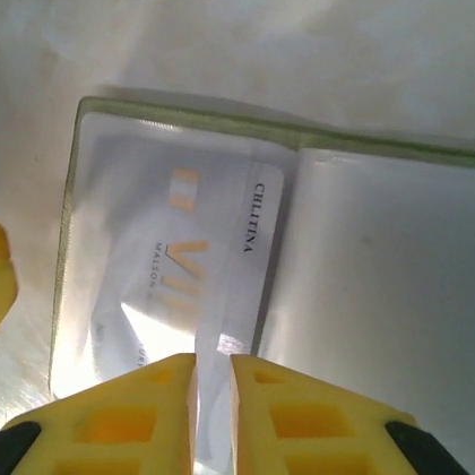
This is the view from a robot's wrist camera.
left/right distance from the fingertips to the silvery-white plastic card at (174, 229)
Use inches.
0.4in left to line up with the silvery-white plastic card at (174, 229).
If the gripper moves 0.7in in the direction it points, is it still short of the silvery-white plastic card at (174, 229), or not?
yes
